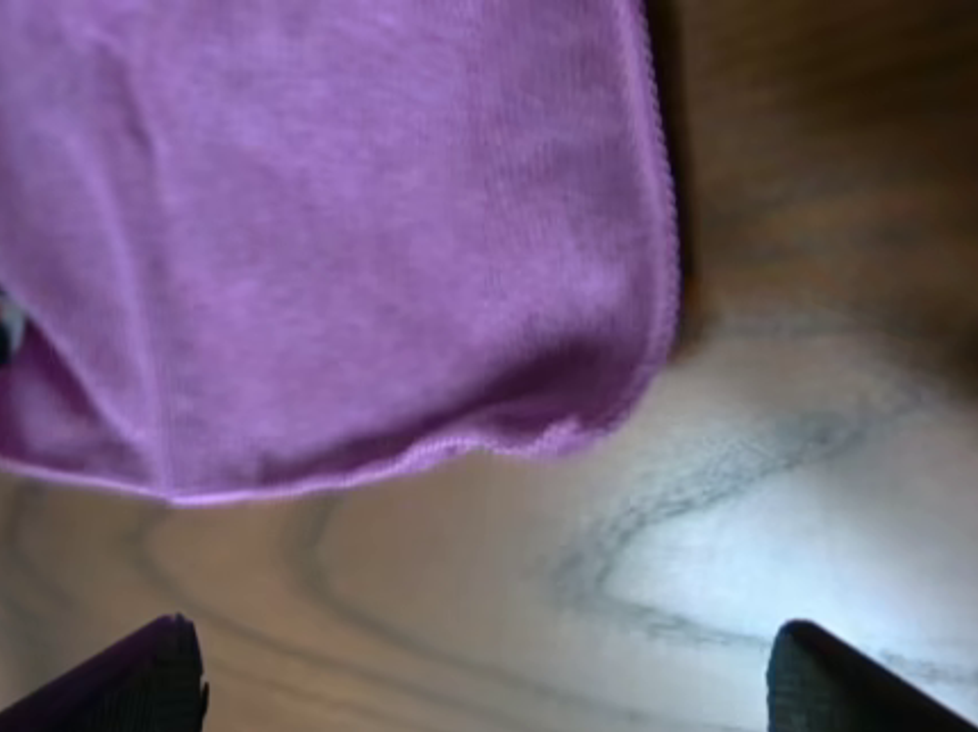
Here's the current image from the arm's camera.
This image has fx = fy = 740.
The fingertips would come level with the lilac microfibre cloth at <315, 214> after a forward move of 4.5 in.
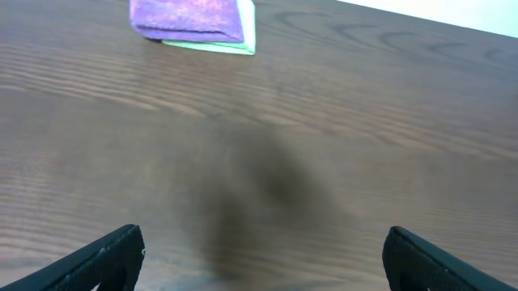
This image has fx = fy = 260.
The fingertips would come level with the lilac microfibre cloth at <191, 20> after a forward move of 12.6 in.
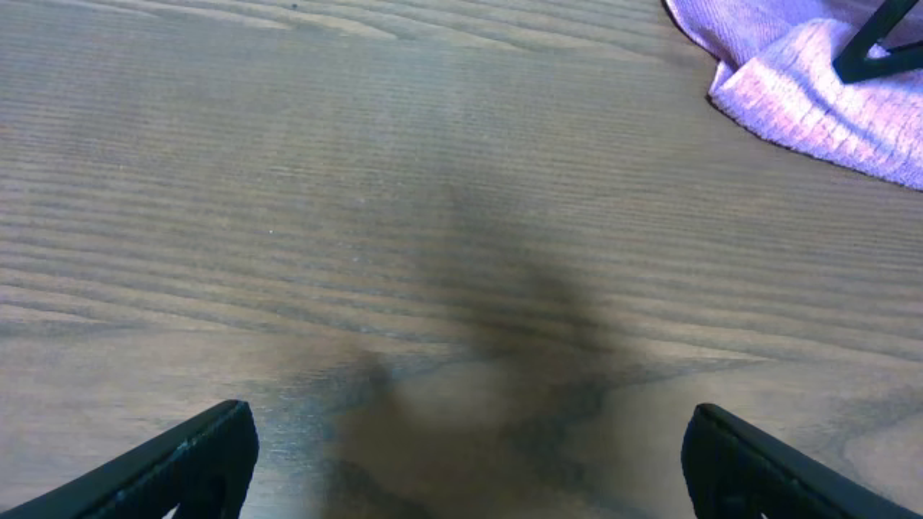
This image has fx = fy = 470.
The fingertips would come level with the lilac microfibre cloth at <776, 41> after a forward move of 8.4 in.
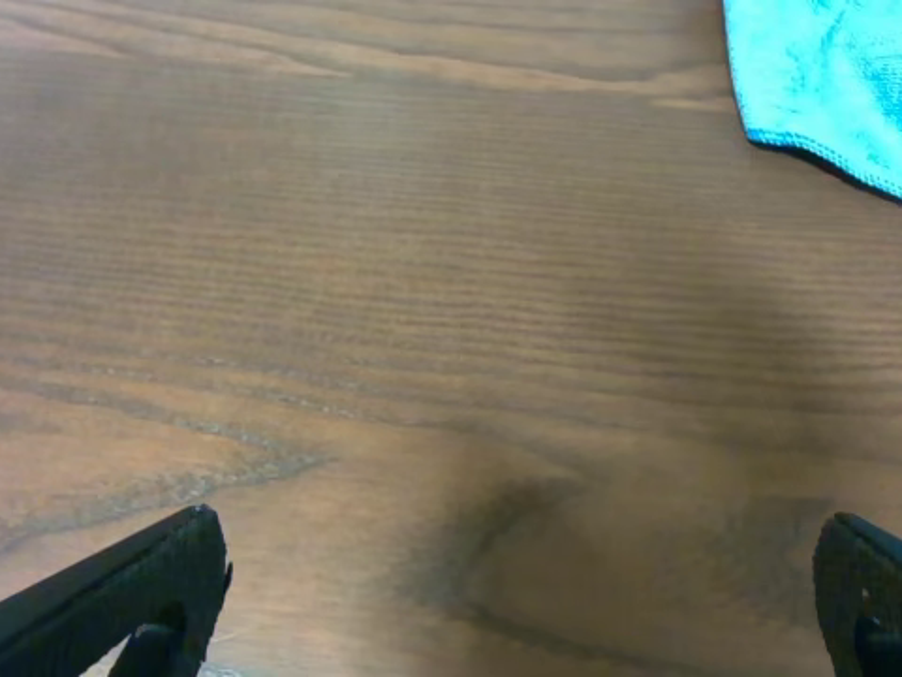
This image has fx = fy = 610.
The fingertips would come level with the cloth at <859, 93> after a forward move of 8.8 in.
